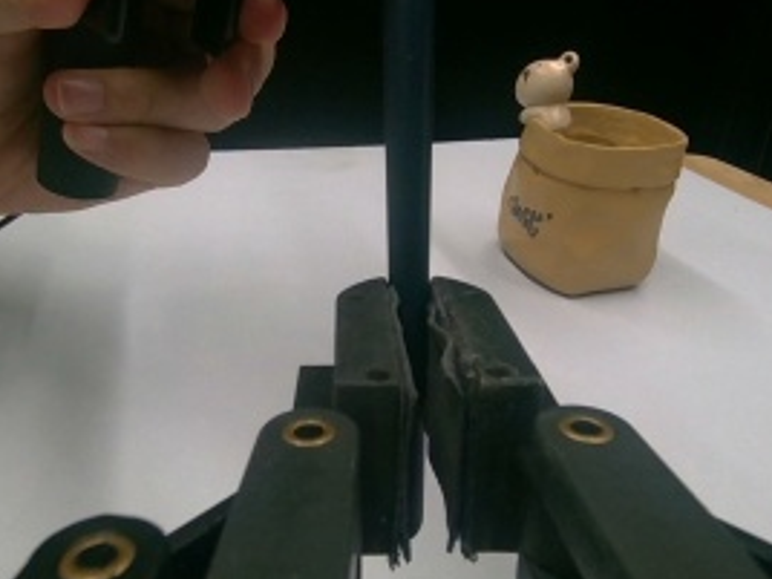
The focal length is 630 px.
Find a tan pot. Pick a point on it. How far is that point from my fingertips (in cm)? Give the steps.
Where the fingertips would meet: at (402, 327), depth ≈ 11.2 cm
Tan pot: at (594, 174), depth ≈ 27.7 cm
Forward = object depth − fingertip depth = 27.7 − 11.2 = 16.5 cm
Right of the fingertips ≈ 9.8 cm
Down from the fingertips ≈ -5.8 cm
Straight-line distance = √(forward² + right² + down²) = √(16.5² + 9.8² + (-5.8)²) = 20.0 cm
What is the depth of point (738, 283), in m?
0.329
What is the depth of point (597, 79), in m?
1.045
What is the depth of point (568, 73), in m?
0.296
